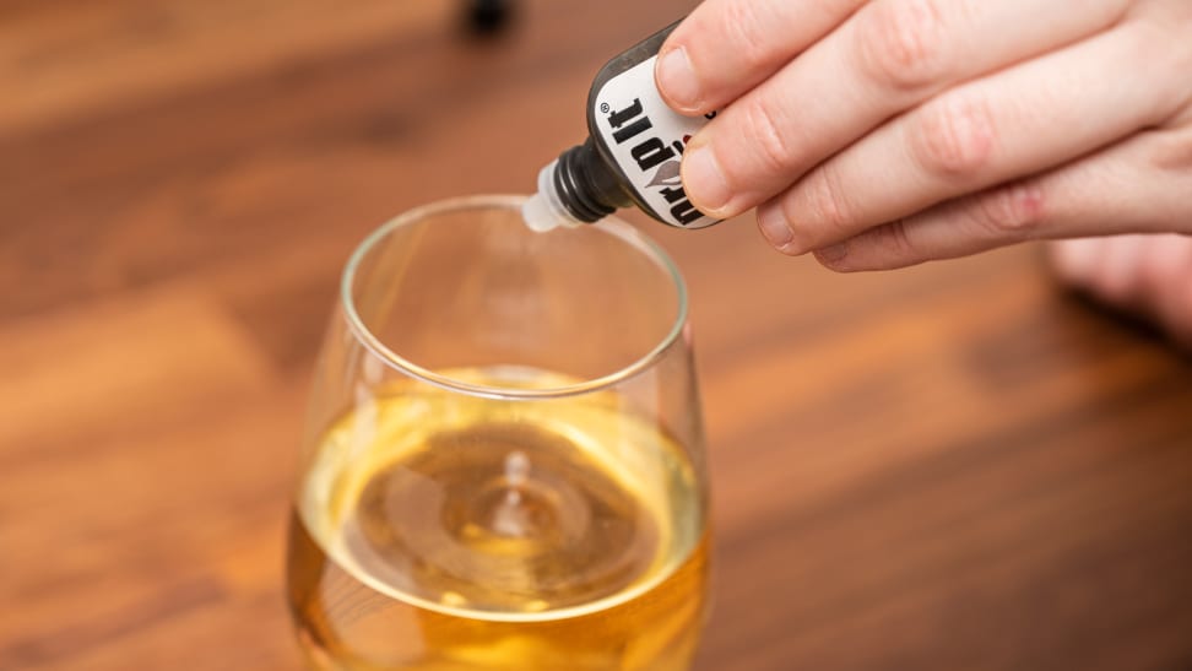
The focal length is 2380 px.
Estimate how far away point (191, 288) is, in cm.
59.1
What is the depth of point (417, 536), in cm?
43.2
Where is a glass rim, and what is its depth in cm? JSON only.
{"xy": [509, 391], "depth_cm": 40.3}
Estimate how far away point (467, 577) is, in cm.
42.8
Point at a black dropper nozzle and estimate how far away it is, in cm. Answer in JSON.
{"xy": [588, 184], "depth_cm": 43.5}
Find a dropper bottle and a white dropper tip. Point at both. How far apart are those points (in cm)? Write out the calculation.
Dropper bottle: pixel (623, 152), depth ≈ 42.2 cm
White dropper tip: pixel (547, 205), depth ≈ 44.7 cm
Gap across the image ≈ 1.6 cm
Depth gap = 44.7 − 42.2 = 2.5 cm
Distance = √(gap across the image² + depth gap²) = √(1.6² + 2.5²) = 3.0 cm
